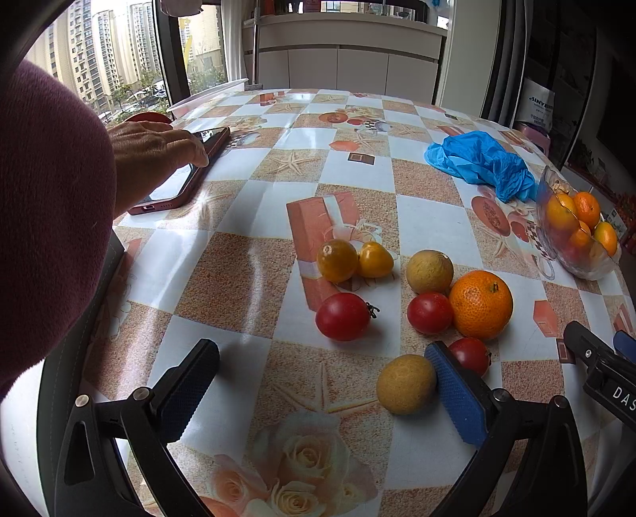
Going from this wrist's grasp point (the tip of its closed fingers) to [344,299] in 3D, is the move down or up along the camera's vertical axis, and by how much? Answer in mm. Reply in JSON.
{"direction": "up", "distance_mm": 21}

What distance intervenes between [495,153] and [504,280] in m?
0.16

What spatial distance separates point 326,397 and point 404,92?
1.59 metres

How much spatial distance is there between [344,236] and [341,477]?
0.460 feet

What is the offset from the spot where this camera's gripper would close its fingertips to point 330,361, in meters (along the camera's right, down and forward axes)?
(0.006, 0.010, -0.018)

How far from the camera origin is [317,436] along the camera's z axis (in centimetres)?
9.1

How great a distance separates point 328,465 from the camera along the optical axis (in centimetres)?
8.2

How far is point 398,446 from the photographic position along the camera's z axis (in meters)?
0.09

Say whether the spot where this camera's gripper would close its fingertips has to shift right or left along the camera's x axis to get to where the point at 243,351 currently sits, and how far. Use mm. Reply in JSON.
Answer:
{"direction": "left", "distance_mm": 38}

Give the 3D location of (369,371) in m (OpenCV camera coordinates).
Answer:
(0.024, 0.049, 0.110)

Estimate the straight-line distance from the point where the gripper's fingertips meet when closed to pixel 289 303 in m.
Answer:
0.02

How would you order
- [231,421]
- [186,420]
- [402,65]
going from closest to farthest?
[186,420]
[231,421]
[402,65]

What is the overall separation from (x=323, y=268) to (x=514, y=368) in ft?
0.43

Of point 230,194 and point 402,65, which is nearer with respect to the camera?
point 230,194

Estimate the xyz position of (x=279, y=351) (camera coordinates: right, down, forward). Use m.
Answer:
(-0.020, 0.041, 0.116)

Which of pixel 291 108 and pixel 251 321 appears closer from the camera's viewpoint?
pixel 251 321

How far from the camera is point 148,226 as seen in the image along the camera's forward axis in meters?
0.17

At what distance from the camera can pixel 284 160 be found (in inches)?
8.85

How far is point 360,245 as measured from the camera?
0.16 meters

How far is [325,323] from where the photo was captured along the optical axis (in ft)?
0.35

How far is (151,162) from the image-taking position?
0.349 feet

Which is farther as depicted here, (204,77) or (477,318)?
(204,77)

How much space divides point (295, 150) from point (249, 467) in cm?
26.6

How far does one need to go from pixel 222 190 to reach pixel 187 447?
193 mm

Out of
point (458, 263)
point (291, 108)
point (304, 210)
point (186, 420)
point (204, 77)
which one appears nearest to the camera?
point (186, 420)

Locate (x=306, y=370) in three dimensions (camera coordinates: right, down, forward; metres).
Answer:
(-0.006, 0.048, 0.110)

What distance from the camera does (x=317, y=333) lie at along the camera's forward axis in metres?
0.12
